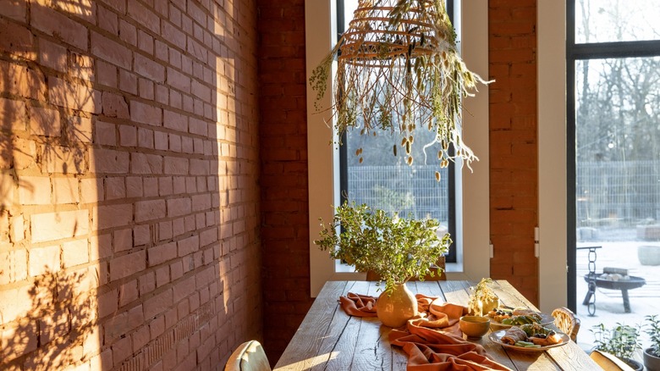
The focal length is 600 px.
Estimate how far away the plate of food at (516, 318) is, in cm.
228.5
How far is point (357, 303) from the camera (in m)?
2.59
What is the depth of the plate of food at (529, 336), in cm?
198.8
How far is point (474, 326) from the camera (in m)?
2.10
